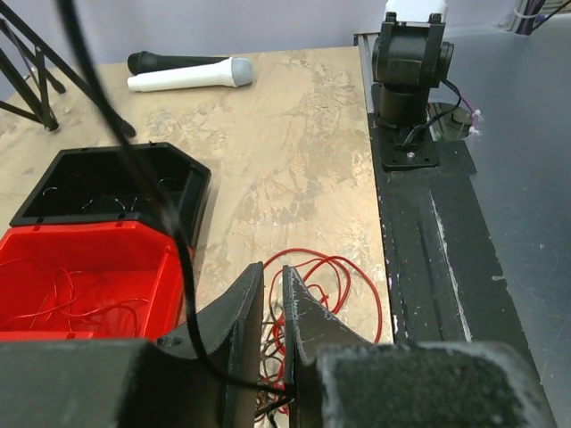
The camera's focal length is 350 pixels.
Query: Where along the depth axis is the spot at pixel <508, 54>, counting from the camera?
A: 19.1 cm B: 58.8 cm C: 27.8 cm D: 40.4 cm
Result: B
Query: Tell me the distance from the viewpoint to the spot at pixel <508, 261>.
A: 34.7 cm B: 7.7 cm C: 16.4 cm
Result: A
Query: The spot at pixel <437, 85> — depth?
A: 21.8 cm B: 42.2 cm
Result: B
